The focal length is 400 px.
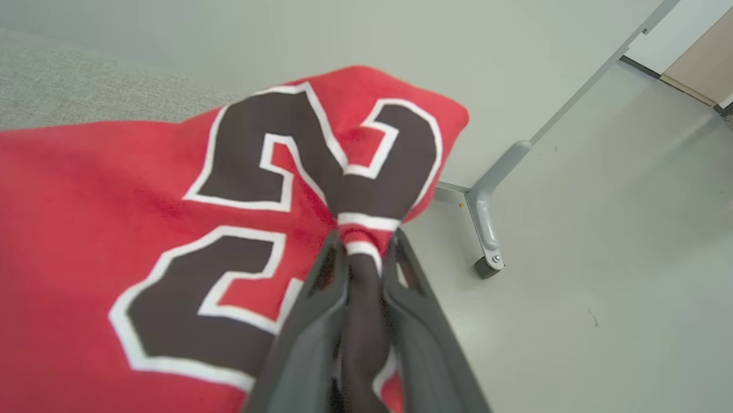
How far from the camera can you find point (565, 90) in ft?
2.482

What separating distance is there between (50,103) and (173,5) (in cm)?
37.6

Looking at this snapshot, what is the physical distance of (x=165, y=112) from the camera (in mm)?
274

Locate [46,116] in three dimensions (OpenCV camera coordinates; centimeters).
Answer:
(-19.2, -5.4, 22.7)

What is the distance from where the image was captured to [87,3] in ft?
1.681

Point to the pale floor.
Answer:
[640,280]

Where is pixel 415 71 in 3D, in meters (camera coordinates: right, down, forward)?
(0.083, -0.230, 0.681)

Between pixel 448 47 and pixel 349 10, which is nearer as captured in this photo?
pixel 349 10

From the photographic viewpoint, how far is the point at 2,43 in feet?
0.811

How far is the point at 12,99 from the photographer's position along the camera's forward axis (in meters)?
0.224

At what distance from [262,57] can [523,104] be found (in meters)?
0.493

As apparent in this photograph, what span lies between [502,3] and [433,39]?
0.113 meters

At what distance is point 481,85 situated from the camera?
72.7 centimetres

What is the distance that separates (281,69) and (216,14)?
12.5 cm

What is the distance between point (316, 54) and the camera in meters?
0.629

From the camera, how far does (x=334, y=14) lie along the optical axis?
1.907 ft

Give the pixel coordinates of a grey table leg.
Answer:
(482, 218)
